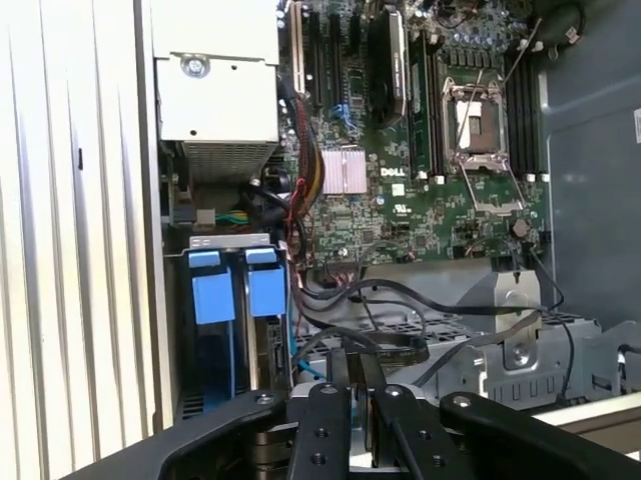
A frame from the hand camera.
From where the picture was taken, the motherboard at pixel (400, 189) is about 40.0 cm away.
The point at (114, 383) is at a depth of 34.8 cm.
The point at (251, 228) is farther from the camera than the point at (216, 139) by 9.7 cm.
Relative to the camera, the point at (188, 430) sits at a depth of 8.9 cm.
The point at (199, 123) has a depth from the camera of 21.0 cm.
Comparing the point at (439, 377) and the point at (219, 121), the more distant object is the point at (439, 377).
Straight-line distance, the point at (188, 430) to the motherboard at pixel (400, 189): 34.5 cm.
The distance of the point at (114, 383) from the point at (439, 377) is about 27.9 cm.
